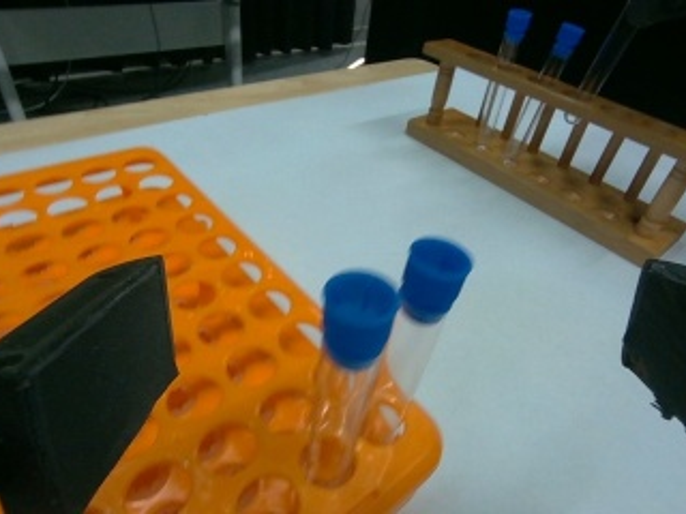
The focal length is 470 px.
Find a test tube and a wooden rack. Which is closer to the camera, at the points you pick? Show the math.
Test tube: pixel (361, 305), depth ~ 9.8 cm
Wooden rack: pixel (633, 225), depth ~ 34.4 cm
Depths: 9.8 < 34.4
Closer: test tube
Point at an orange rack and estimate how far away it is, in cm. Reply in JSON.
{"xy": [7, 236], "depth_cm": 20.8}
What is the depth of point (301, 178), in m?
0.366
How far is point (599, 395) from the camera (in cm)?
23.9
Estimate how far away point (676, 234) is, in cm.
34.2
